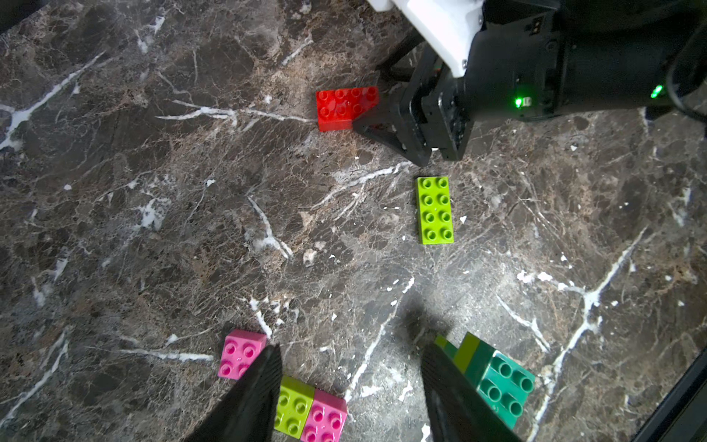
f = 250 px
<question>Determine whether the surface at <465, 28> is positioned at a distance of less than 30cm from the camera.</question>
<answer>Yes</answer>
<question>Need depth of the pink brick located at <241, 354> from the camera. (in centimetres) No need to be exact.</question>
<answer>21cm</answer>
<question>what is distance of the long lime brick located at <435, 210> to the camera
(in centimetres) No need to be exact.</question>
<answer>25cm</answer>
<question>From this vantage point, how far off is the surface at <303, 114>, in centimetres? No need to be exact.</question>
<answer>26cm</answer>
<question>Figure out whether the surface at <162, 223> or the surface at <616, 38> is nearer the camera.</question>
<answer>The surface at <616, 38></answer>
